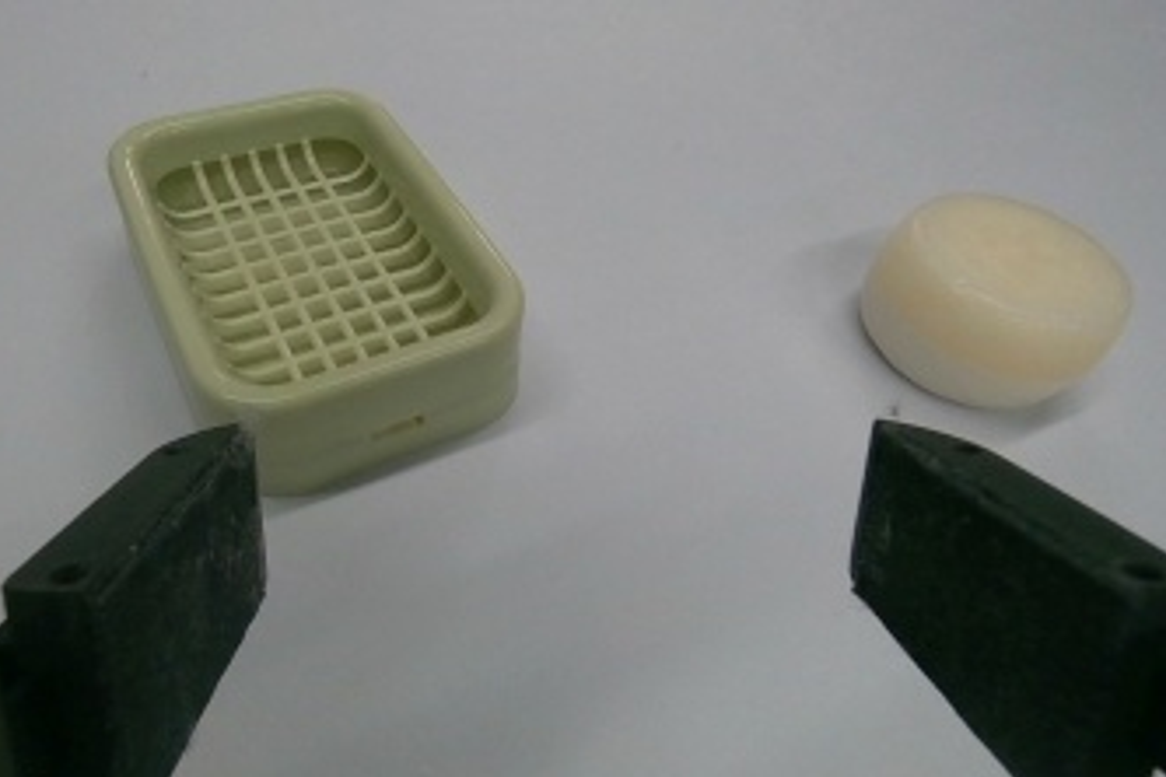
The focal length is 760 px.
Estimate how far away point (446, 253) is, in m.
0.209
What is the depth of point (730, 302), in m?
0.244
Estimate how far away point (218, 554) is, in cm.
8.6
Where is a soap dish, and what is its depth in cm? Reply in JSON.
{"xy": [316, 278], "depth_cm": 21.0}
